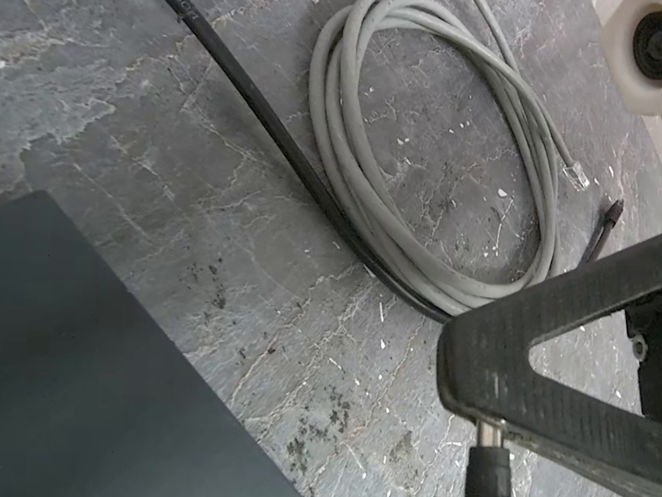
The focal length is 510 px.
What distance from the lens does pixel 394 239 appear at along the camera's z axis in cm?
21.4

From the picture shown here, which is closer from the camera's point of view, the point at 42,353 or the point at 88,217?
the point at 42,353

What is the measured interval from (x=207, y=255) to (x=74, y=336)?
0.056m

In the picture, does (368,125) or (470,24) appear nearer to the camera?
(368,125)

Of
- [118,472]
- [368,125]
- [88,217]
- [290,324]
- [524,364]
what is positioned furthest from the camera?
[368,125]

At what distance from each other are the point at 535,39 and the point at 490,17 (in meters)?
0.109

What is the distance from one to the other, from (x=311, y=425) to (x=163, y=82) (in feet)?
0.400

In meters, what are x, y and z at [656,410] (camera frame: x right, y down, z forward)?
(0.080, 0.038, 0.112)

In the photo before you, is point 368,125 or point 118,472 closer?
point 118,472

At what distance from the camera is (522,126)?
34.1 centimetres

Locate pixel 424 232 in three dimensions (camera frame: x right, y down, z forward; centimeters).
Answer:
(4.7, -0.8, 25.5)

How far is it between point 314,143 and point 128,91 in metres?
0.069

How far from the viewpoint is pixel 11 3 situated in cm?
18.2

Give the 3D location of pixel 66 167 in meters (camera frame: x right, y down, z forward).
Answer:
(-0.071, -0.021, 0.176)

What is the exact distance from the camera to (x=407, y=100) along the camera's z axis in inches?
11.06

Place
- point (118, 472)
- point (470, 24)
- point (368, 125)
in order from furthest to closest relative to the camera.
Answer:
1. point (470, 24)
2. point (368, 125)
3. point (118, 472)

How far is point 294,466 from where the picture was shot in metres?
0.183

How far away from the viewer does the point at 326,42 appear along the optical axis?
0.799ft

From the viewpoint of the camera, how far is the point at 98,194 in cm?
17.8

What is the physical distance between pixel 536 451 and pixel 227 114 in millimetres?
163

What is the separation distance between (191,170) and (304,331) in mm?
64

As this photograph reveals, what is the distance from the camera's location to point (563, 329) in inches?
3.59

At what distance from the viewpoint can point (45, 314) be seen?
5.43 inches
